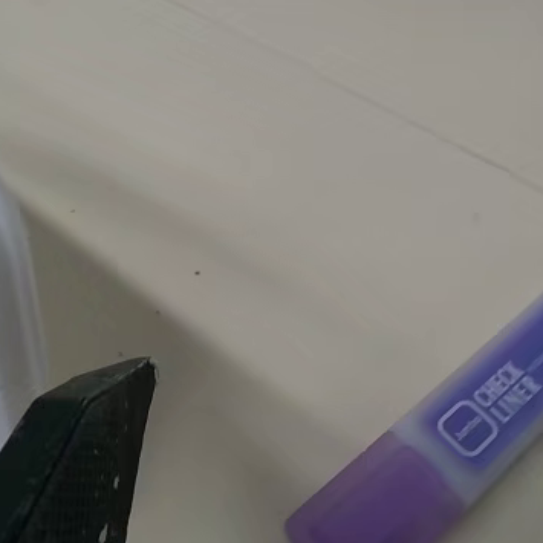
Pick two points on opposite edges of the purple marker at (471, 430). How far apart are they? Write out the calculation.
True size ≈ 2.7 cm
Edge pixels: (432, 392), (508, 467)
Size in the image = √((508 - 432)² + (467 - 392)²) = 107 px
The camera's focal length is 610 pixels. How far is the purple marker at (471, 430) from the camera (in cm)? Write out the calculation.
Depth = focal length × true size / size in the image = 610 × 2.7 / 107 = 15.4 cm
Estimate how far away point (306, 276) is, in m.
0.192
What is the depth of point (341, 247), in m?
0.199
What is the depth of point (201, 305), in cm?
18.7
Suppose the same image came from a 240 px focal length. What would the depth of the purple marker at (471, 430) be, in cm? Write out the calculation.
Depth = focal length × true size / size in the image = 240 × 2.7 / 107 = 6.1 cm
